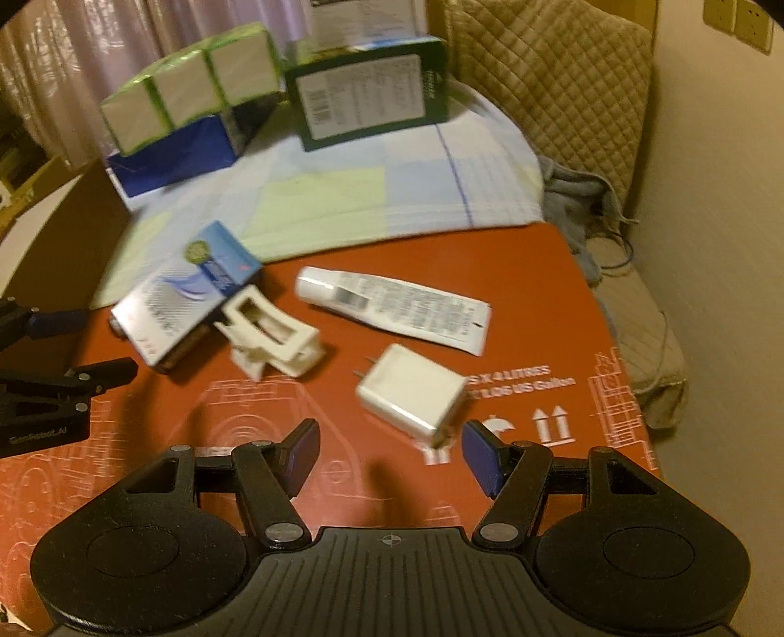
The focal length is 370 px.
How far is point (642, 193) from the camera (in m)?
0.665
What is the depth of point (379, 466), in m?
0.209
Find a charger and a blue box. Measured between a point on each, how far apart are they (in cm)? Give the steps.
Charger: pixel (412, 392), depth ≈ 20.5 cm
Blue box: pixel (213, 142), depth ≈ 41.5 cm
Gap across the image ≈ 39.9 cm
Depth gap = 41.5 − 20.5 = 21.0 cm
Total distance = √(gap across the image² + depth gap²) = √(39.9² + 21.0²) = 45.1 cm
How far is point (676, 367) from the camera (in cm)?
53.8
